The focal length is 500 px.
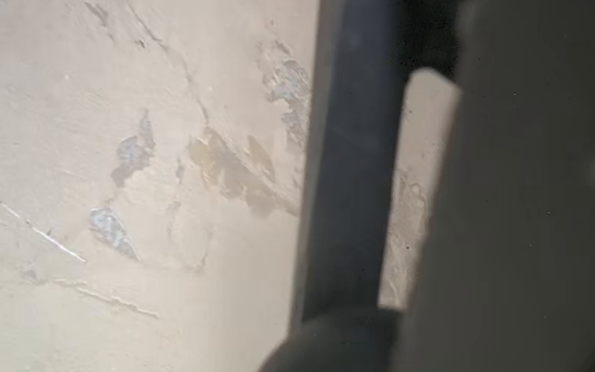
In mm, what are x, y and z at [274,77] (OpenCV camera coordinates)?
(-12, -67, 341)

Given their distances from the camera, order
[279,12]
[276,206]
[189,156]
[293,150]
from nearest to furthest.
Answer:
[189,156], [276,206], [293,150], [279,12]

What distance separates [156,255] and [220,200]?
0.046 metres

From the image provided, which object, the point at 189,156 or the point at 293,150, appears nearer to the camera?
the point at 189,156

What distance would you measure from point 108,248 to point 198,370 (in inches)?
2.64

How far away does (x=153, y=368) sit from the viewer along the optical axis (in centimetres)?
24.0

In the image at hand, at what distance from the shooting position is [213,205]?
28.4 centimetres

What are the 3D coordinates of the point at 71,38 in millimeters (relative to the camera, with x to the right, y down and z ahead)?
(-105, -66, 269)

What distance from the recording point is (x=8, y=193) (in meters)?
0.231

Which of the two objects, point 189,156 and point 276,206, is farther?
point 276,206

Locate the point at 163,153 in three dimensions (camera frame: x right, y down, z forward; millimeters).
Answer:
(-66, -15, 277)

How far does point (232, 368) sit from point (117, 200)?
94 mm

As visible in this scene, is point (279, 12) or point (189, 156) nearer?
point (189, 156)

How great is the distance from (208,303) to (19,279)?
7.9 cm

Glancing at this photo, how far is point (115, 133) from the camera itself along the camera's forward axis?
26.6 cm

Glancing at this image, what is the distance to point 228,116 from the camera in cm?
30.9

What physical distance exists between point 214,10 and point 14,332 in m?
0.200

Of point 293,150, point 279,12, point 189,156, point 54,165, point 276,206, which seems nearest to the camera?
point 54,165

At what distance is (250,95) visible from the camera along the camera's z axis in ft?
1.061

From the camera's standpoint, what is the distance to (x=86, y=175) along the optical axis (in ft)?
0.826

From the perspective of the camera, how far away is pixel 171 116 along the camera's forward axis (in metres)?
0.286

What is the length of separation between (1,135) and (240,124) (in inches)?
4.58

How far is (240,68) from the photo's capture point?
12.85 inches
